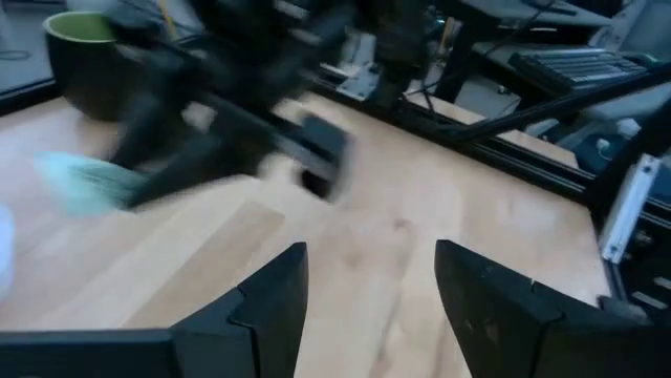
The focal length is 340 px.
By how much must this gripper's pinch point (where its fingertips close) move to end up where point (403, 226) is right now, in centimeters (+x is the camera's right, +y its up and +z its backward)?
(6.7, -2.1, -29.5)

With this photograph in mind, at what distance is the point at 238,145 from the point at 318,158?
51 millimetres

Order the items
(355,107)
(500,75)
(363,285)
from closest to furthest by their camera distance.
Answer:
(363,285) → (355,107) → (500,75)

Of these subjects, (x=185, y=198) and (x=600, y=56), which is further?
(x=600, y=56)

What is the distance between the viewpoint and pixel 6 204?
313mm

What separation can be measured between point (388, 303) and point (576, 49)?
0.911 metres

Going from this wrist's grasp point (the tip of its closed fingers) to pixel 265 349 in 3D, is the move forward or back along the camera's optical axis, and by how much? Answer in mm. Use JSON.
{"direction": "back", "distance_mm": 45}

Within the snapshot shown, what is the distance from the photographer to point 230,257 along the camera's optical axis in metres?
0.324

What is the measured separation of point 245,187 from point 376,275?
0.180 m

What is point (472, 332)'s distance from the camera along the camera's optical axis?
8.3cm

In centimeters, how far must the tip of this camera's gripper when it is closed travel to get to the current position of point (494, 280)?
4.2

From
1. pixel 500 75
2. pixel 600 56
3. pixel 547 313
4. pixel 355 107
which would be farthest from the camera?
pixel 600 56

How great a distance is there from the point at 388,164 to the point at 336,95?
177 mm

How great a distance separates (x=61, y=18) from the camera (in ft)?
1.221

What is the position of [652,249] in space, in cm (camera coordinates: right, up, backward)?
(48.6, -8.7, -51.9)

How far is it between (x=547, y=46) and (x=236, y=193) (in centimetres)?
86.9

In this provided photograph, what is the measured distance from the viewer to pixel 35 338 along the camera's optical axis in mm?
35

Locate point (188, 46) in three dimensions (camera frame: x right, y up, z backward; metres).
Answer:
(-0.090, 0.088, -0.203)

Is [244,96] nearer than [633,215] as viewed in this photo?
Yes

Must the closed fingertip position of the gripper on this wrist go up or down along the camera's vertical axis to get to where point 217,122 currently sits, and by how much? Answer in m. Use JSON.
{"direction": "up", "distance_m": 0.058}

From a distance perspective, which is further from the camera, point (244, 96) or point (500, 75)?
point (500, 75)

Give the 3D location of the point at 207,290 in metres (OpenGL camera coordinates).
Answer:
(-0.115, -0.085, -0.295)

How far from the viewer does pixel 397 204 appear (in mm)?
431

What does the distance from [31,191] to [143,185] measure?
241mm

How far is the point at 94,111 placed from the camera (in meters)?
0.405

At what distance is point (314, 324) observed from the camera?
0.962 ft

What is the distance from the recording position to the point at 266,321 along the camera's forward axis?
0.212 feet
